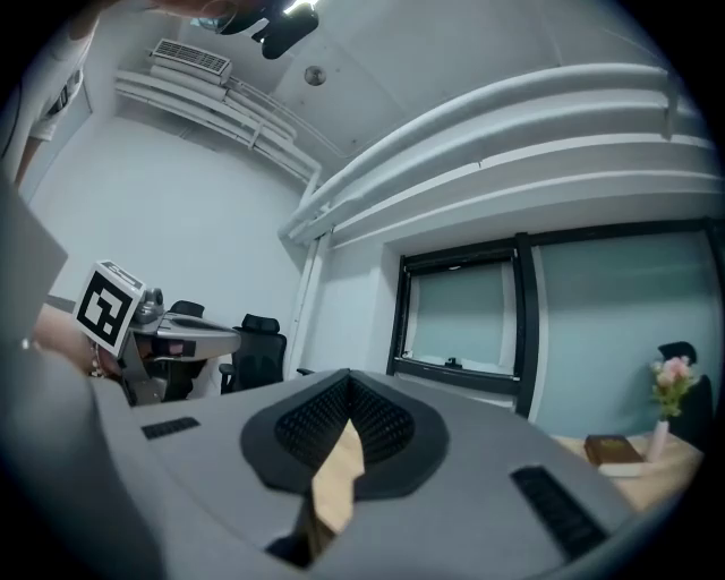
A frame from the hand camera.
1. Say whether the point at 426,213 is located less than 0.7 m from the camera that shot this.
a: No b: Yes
a
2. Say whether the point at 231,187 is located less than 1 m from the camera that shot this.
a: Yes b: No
b
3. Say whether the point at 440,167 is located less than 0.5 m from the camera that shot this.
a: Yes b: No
b
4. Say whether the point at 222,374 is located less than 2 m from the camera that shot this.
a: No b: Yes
b
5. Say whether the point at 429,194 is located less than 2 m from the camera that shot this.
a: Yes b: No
a
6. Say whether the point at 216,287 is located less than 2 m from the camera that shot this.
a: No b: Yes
b
